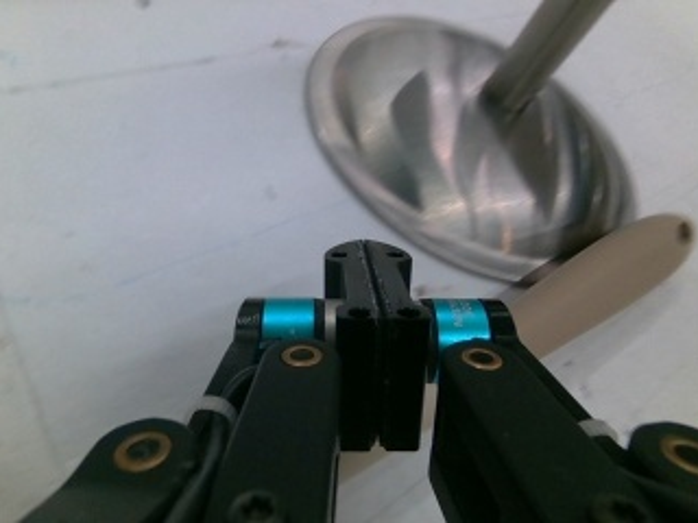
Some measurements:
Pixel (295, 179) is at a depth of 0.159 meters.
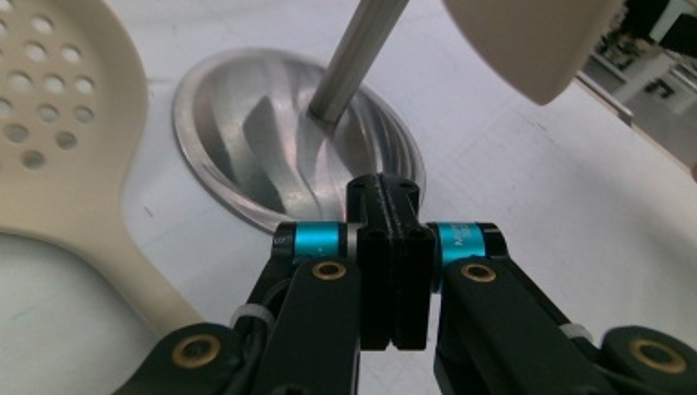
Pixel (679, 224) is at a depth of 0.380 meters.
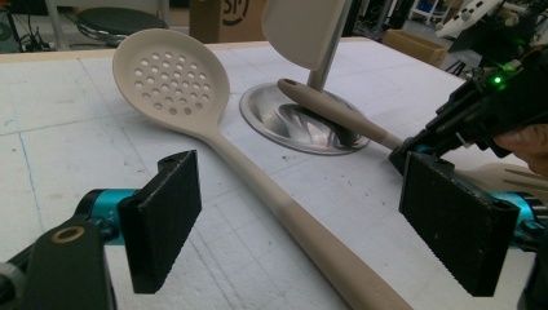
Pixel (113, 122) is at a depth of 0.242 meters.
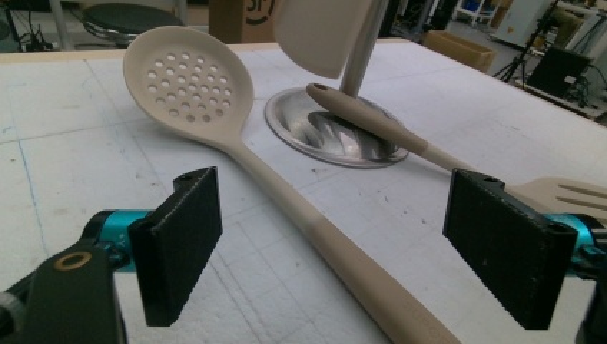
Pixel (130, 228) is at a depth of 0.067 meters.
